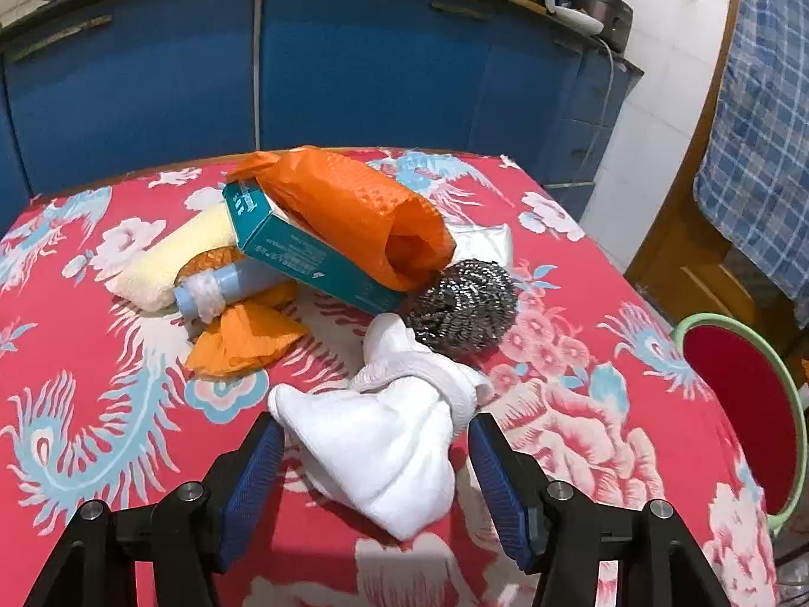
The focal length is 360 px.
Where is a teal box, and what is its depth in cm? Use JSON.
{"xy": [270, 236], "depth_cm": 11.7}
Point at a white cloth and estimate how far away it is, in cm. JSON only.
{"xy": [375, 441], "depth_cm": 10.3}
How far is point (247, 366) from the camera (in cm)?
15.1
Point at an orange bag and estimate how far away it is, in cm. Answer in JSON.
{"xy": [369, 217], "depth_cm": 9.9}
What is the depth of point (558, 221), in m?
0.284
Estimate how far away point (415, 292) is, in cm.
15.0
